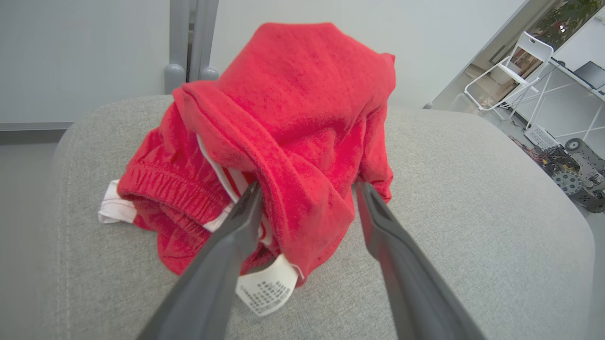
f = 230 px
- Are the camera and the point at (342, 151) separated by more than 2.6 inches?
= Yes
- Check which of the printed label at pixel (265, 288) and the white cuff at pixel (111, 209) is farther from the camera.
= white cuff
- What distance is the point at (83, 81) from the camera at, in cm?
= 43.1
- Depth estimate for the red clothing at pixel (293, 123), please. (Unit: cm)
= 11.0
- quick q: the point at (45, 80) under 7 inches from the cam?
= No
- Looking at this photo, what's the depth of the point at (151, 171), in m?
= 0.127
